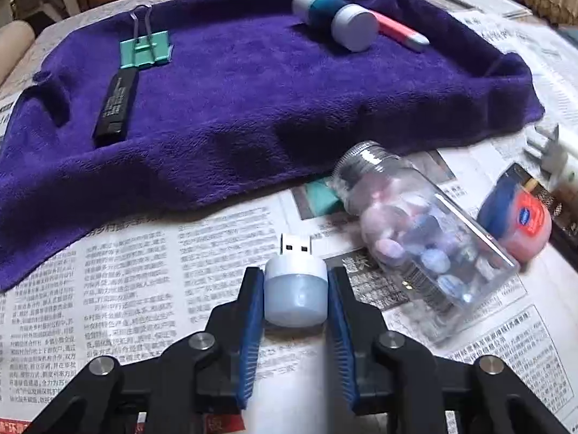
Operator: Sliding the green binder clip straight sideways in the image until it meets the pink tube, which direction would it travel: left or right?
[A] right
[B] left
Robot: [A] right
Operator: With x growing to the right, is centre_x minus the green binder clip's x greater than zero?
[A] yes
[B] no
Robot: [A] yes
